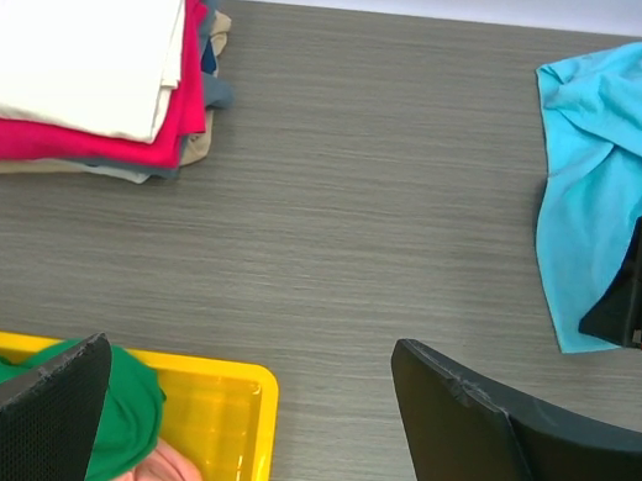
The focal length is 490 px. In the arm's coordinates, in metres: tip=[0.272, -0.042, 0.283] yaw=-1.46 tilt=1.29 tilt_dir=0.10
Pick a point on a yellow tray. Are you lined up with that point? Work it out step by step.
Yellow tray: at (220, 408)
Spot straight below the gripper: (252, 435)
Error right in the picture ≈ -0.027 m
Error up in the picture ≈ 0.026 m
Picture right, in the arm's axes = (cos(yaw), sin(yaw)) = (cos(-1.46), sin(-1.46)) = (0.111, -0.994)
Picture up, in the arm's axes = (-sin(yaw), cos(yaw)) = (0.994, 0.111)
Move = error right × picture right + error up × picture up = -0.027 × (0.111, -0.994) + 0.026 × (0.994, 0.111) = (0.023, 0.030) m
Target = tip + move = (0.272, -0.042) + (0.023, 0.030) = (0.295, -0.012) m
Distance to move = √(0.023² + 0.030²) = 0.038 m
Lined up (within 0.02 m)? 0.038 ≥ 0.02, so no
